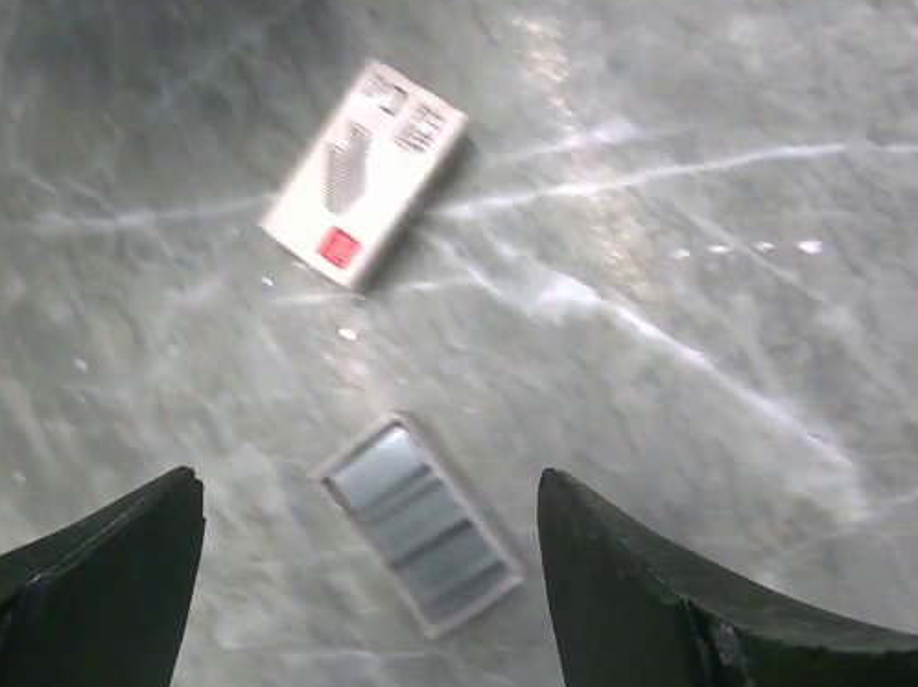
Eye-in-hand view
Tell me if the small white cardboard staple box is wider than 50 mm. Answer yes or no.
Answer:
no
Tell me how far into the scene the small white cardboard staple box sits, measured from the camera. Answer in millimeters. Roughly is fine.
Answer:
185
How long would the small white cardboard staple box be if I held it up to a ruler? Answer in millimeters. Roughly is fine.
Answer:
53
